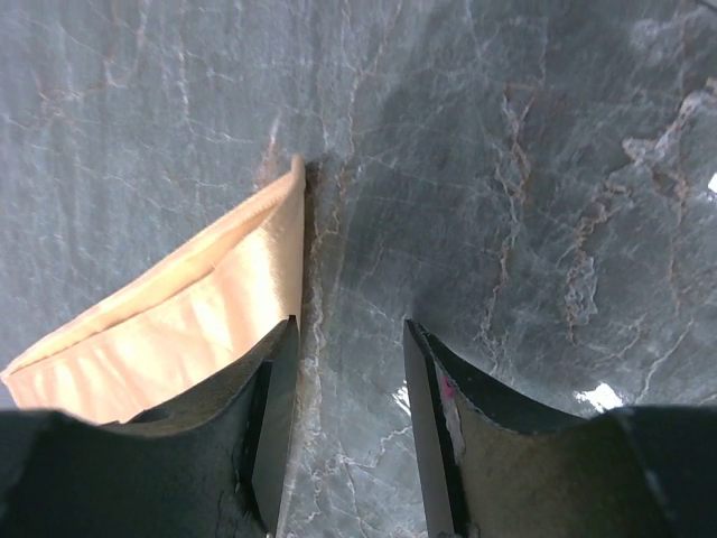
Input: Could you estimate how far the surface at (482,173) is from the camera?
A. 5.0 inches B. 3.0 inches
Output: A
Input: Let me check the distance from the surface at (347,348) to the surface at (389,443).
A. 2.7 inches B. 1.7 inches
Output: B
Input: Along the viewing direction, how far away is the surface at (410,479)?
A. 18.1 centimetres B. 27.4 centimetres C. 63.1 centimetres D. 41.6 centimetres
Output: A
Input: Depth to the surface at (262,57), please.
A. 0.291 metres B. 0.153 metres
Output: B
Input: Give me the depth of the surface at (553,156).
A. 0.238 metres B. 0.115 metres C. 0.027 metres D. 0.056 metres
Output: B
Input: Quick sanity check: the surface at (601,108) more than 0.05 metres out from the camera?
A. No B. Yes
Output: B
